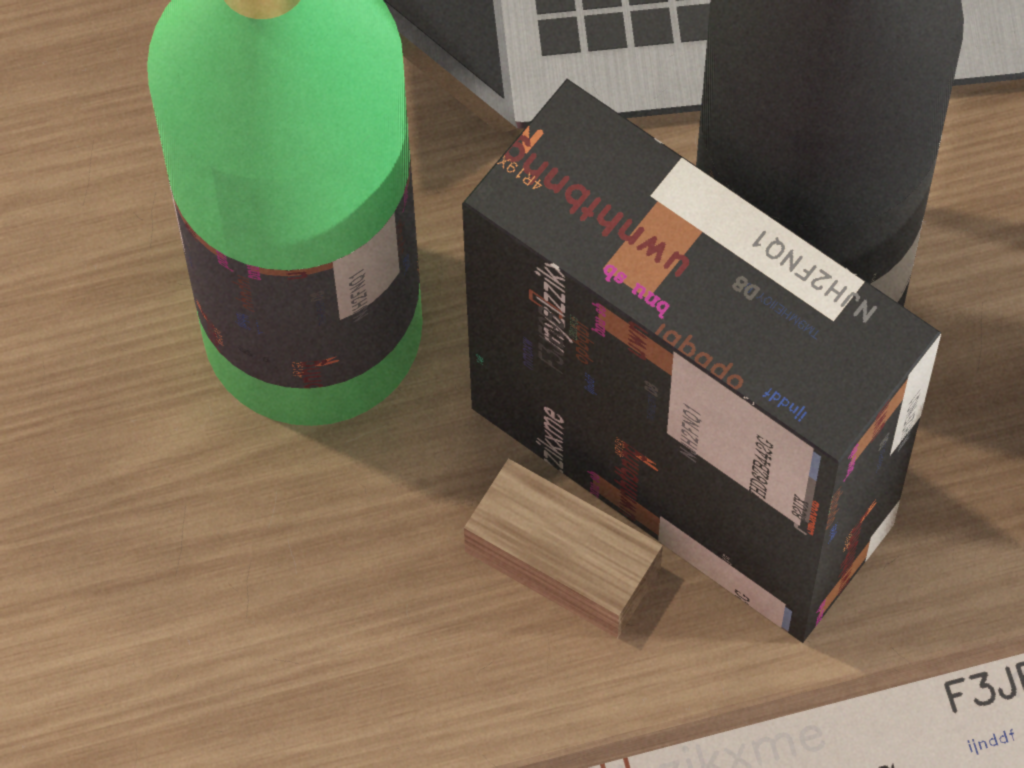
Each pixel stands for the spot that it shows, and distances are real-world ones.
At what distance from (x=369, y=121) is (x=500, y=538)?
22.7cm

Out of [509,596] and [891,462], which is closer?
[891,462]

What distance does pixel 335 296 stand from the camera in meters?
1.431

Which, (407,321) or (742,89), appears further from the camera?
(407,321)

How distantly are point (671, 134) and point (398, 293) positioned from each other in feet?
0.565

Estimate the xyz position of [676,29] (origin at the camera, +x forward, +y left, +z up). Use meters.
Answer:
(1.595, -0.067, 0.145)

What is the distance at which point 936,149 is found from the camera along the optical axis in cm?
140.7

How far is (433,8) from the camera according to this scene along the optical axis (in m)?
1.528

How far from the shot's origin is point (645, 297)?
1.349 m

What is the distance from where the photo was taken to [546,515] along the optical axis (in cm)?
150.1

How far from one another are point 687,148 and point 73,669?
1.071ft

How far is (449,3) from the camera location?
5.070ft

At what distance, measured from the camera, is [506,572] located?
1518 millimetres

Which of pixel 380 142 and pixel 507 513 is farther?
pixel 507 513

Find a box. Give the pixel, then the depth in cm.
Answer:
[690, 358], 134.1 cm

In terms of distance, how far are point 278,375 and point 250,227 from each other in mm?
138

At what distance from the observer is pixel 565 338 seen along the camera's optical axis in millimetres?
1406

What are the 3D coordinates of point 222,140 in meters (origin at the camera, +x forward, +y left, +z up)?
(1.323, 0.098, 0.082)
